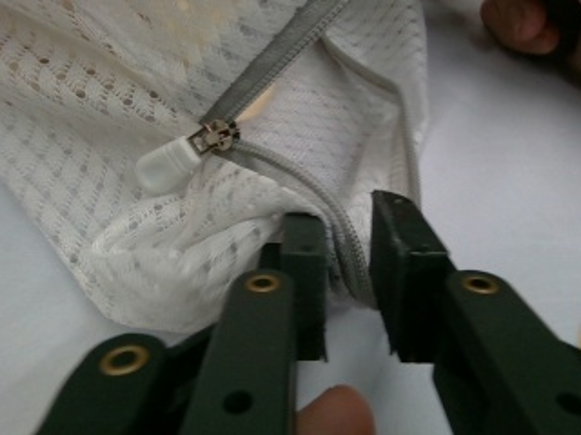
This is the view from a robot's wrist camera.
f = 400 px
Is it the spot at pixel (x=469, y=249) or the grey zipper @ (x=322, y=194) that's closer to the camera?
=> The grey zipper @ (x=322, y=194)
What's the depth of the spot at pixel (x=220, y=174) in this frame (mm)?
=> 105 mm
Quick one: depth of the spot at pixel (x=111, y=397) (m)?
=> 0.051 m
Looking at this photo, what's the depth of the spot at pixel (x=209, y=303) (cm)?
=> 10.1 cm
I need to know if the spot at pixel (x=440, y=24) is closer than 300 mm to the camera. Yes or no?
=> Yes
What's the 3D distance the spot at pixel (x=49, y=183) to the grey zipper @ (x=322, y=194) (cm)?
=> 9.0 cm
